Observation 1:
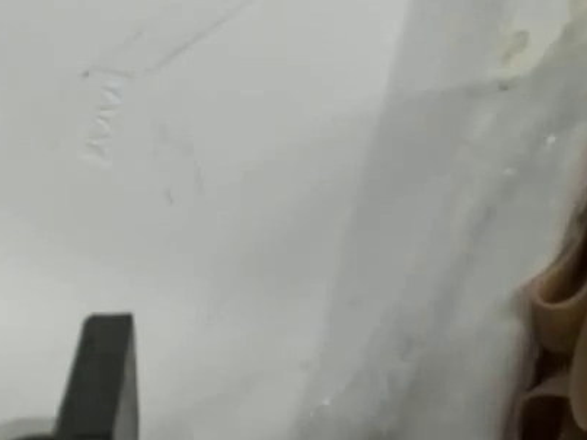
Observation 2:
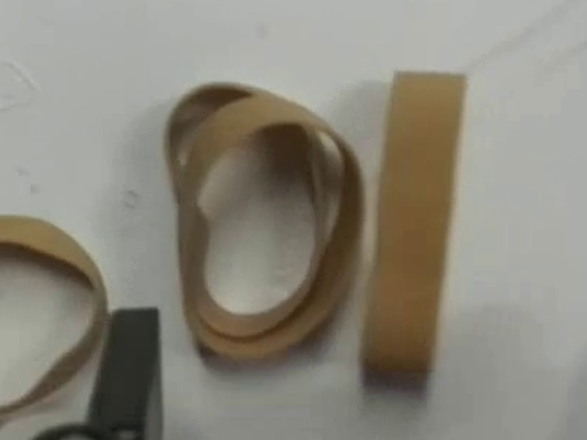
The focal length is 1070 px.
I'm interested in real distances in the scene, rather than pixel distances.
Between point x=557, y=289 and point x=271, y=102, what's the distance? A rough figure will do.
67mm.
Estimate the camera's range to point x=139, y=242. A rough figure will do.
224mm.
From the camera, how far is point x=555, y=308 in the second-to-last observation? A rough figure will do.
200mm.
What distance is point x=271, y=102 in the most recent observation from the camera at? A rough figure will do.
210mm.
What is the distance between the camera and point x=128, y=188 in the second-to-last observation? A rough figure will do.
242mm.
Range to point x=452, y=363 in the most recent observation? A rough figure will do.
216mm.
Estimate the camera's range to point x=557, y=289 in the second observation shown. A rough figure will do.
211mm.
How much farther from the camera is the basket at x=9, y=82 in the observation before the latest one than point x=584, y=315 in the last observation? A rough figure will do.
38mm.
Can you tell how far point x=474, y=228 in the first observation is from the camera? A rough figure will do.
215mm.
